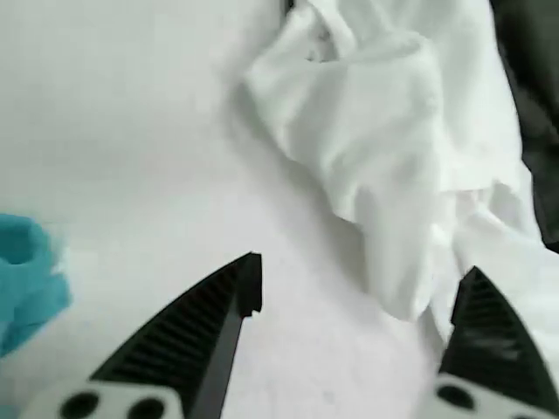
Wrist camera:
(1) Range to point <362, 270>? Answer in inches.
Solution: around 9.1 in
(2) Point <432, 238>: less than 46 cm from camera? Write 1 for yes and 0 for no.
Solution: 1
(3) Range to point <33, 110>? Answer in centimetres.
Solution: around 22.0 cm
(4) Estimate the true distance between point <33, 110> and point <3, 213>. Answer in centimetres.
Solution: around 5.9 cm
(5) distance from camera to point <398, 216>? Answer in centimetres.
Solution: around 21.5 cm
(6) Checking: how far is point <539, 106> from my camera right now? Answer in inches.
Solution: around 9.3 in
